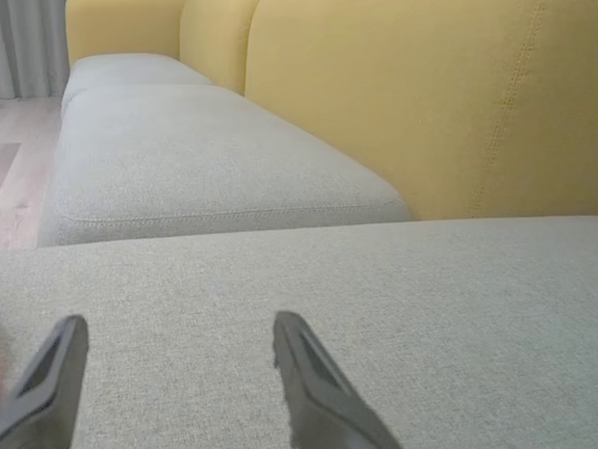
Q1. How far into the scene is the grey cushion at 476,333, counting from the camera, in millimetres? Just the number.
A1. 356

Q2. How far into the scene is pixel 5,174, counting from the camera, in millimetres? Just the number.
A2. 1701

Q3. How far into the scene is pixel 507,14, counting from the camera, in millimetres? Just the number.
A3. 714

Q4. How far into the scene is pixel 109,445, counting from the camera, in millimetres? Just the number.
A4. 218

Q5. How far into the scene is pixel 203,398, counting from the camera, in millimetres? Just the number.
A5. 258

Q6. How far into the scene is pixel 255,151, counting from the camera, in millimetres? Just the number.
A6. 822

